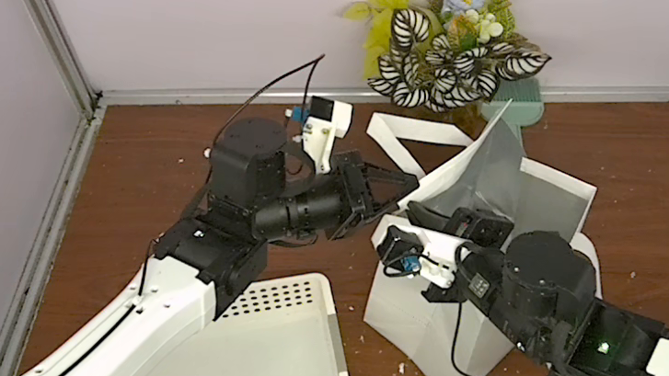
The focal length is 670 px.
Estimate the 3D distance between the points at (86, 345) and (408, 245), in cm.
26.9
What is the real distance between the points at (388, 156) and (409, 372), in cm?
32.7
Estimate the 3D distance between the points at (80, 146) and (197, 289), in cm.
79.7
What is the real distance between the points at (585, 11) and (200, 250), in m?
0.81
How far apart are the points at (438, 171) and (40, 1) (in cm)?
73.7
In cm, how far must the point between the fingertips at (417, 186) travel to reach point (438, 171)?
3.6
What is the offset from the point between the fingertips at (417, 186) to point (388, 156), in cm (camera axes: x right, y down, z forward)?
-3.0, -3.2, 3.0
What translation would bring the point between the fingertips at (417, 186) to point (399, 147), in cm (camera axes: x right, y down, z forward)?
-1.7, -4.2, 4.5
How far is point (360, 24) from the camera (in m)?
1.07
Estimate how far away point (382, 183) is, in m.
0.72
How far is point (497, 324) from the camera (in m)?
0.61
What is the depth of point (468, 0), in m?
0.99
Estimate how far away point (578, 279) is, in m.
0.53
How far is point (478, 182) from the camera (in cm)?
94.8
